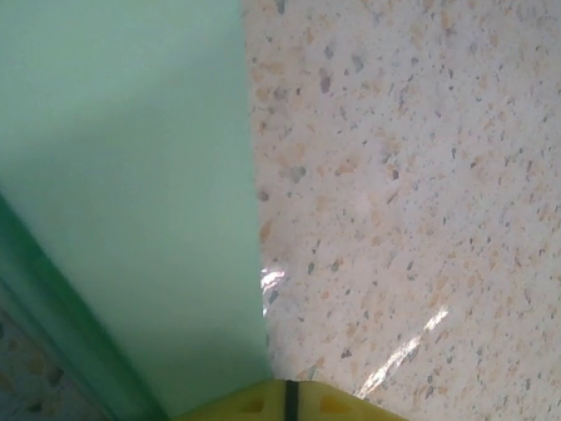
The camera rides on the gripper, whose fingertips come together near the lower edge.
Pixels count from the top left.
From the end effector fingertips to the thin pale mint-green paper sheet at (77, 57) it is 7 centimetres.
